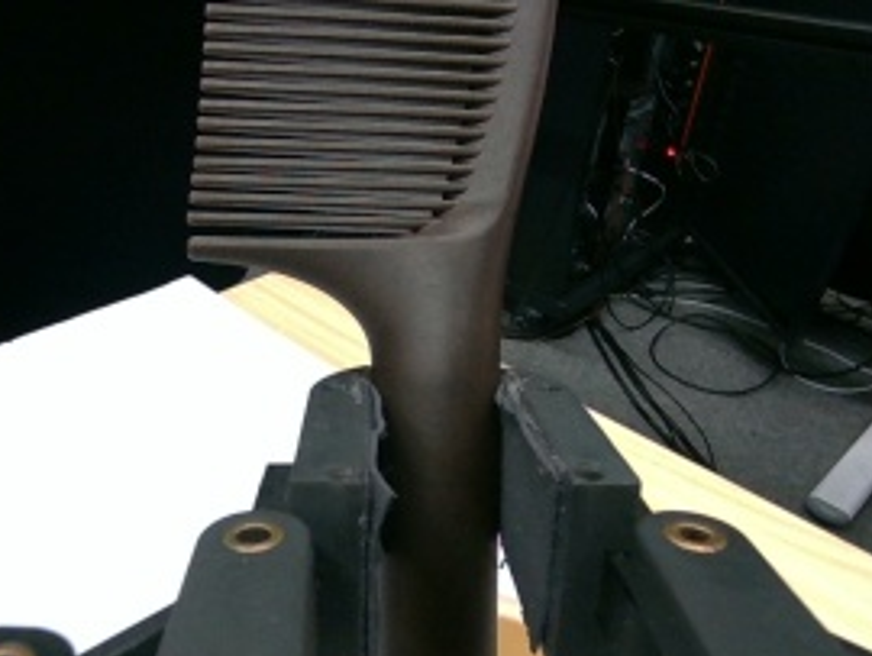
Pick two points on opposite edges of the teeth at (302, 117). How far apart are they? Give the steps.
Actual size ≈ 3.8 cm
Opposite edges: (198, 117), (486, 117)
Apparent size = 486 − 198 = 288 px
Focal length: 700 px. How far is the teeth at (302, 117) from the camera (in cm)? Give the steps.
Distance = focal length × actual size / apparent size = 700 × 3.8 / 288 = 9.2 cm
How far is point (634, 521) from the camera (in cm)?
7.3
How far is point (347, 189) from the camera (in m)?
0.09
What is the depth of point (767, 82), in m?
1.45
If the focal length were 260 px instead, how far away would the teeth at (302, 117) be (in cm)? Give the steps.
Distance = focal length × actual size / apparent size = 260 × 3.8 / 288 = 3.4 cm
